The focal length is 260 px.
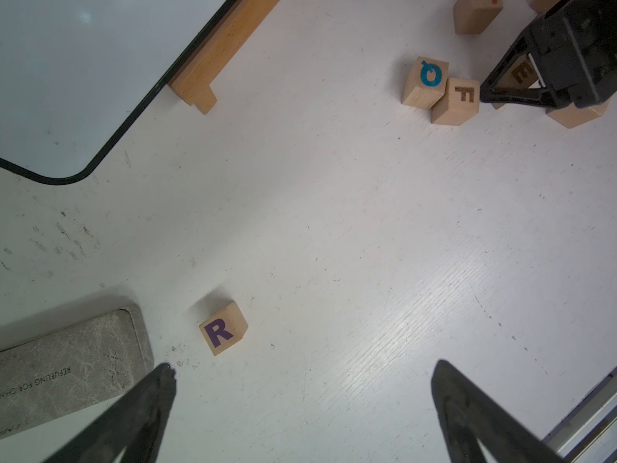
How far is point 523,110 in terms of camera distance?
27.3 centimetres

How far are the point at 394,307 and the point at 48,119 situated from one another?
12.40 inches

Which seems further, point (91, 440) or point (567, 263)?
point (567, 263)

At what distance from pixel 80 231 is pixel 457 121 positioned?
0.392 m

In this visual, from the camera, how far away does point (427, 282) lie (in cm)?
26.5

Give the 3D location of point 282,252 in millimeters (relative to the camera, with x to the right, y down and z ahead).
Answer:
(-26, 20, 262)

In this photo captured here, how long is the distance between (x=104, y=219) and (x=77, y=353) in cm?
11.6

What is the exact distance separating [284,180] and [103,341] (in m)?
0.210

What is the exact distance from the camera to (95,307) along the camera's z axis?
25.6 cm

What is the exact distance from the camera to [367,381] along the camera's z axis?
26.1cm

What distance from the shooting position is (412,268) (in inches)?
10.44

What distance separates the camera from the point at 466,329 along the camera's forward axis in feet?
0.870

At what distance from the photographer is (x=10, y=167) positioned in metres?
0.174

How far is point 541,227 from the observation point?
27.0cm

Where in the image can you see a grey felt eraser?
(47, 377)

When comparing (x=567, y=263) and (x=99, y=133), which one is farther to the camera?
(x=567, y=263)

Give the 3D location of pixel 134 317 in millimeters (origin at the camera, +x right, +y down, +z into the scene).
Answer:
(-164, 76, 244)

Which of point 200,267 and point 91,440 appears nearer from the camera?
point 91,440
